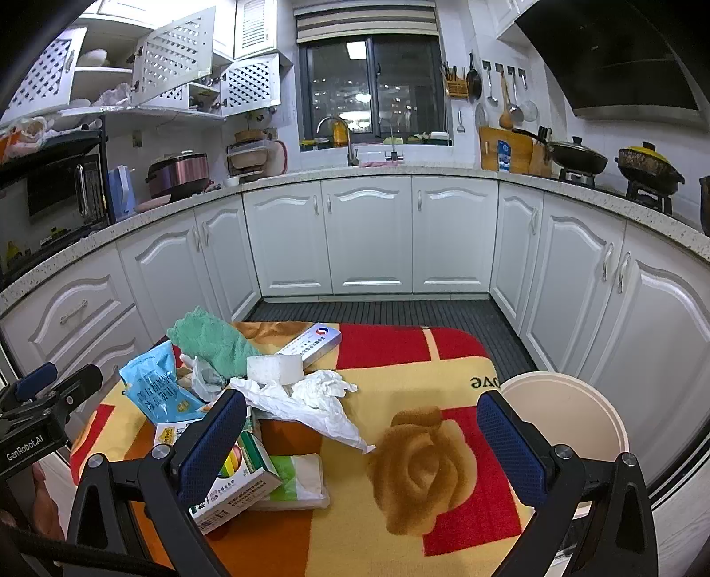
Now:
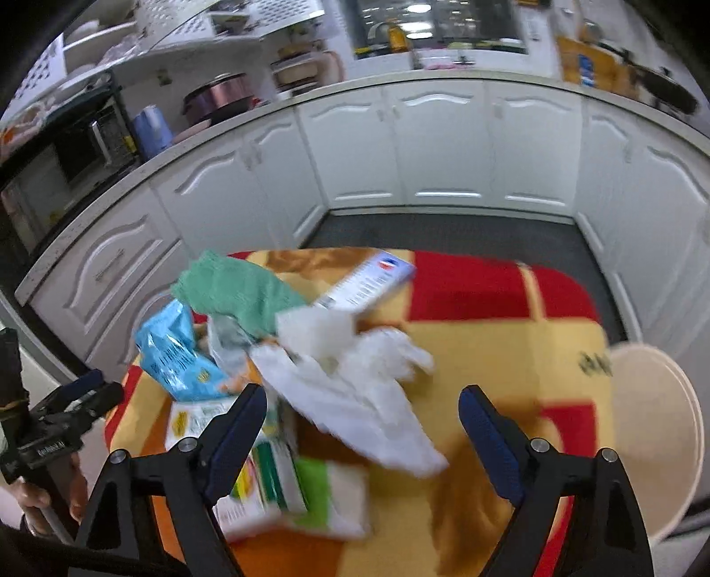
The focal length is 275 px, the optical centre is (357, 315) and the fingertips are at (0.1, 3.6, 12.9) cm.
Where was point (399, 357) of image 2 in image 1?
[336, 385]
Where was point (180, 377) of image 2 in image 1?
[162, 406]
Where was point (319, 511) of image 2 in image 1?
[289, 488]
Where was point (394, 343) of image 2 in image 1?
[332, 377]
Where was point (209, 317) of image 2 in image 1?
[195, 358]
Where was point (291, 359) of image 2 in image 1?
[258, 385]
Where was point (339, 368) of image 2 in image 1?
[293, 393]
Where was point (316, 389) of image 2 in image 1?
[280, 401]
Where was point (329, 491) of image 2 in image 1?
[295, 473]
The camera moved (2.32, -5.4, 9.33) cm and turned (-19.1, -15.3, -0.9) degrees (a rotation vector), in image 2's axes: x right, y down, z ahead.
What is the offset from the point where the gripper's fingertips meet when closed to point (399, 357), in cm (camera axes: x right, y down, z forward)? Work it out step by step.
In image 1: (336, 385)
Lens distortion: small
Without the rotation = (336, 385) rotated by (19.1, 15.3, 0.9) degrees = (410, 292)
Shift in y = 292 - 357 = -65 px
Pixels from centre = 292 - 315 = -23 px
Depth = (focal length × move down - pixels from centre × move ahead) / shift = (275 × (-5.4) - (-23) × 9.33) / (-65) = (-1485 - (-214.59)) / (-65) = -1270.41 / (-65) = 19.5 cm
Right of the camera = (x - centre x) × depth / focal length = (399 - 357) × 19.5 / 275 = 3.0 cm
Down from the camera = (y - centre y) × depth / focal length = (357 - 315) × 19.5 / 275 = 3.0 cm
From the fingertips = (right, down, depth) - fingertips = (3.0, 3.0, 19.5) - (0.1, 3.6, 12.9) = (2.9, -0.6, 6.6) cm
Between the fingers? no
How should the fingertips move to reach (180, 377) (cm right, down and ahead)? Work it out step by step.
In image 1: (162, 406)
Lens distortion: too large to triangulate
Depth by eye ≈ 23.0 cm
Right of the camera ≈ -17.9 cm
Down from the camera ≈ 6.3 cm
From the fingertips = (right, down, depth) - fingertips = (-17.9, 6.3, 23.0) - (0.1, 3.6, 12.9) = (-18.0, 2.7, 10.1) cm
Between the fingers? no
